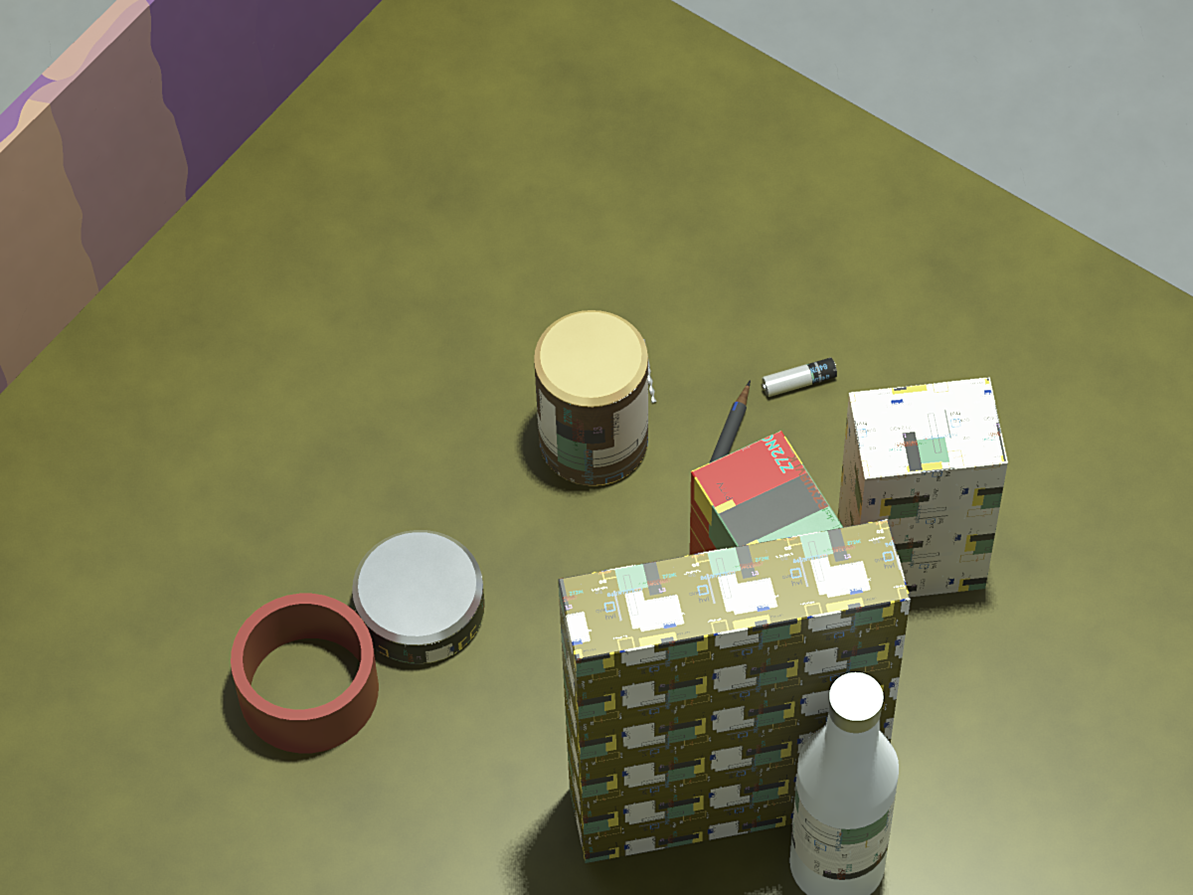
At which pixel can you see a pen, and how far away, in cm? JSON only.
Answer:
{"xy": [732, 425], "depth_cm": 223.8}

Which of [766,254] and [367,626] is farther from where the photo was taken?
[766,254]

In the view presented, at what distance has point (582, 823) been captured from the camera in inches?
80.60

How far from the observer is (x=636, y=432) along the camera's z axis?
2190mm

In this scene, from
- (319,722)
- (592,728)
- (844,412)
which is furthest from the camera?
(844,412)

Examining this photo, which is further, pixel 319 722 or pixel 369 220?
pixel 369 220

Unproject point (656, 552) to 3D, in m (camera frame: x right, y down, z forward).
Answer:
(0.040, 0.070, 2.200)

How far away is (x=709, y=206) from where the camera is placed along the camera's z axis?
2343mm

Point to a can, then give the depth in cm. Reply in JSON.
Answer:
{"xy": [592, 397], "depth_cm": 213.3}

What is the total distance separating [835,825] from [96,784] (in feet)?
1.596

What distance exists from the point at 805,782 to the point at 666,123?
60.9cm

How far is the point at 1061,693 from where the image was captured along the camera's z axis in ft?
7.025

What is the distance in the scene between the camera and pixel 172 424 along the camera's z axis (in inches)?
88.87

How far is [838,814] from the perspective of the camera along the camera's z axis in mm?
1954

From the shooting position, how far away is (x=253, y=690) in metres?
2.098

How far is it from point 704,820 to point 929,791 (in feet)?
0.496

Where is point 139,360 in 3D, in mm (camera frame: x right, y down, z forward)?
(-315, -60, 2284)

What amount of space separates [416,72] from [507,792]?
0.580 m

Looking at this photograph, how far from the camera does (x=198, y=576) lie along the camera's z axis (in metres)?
2.196
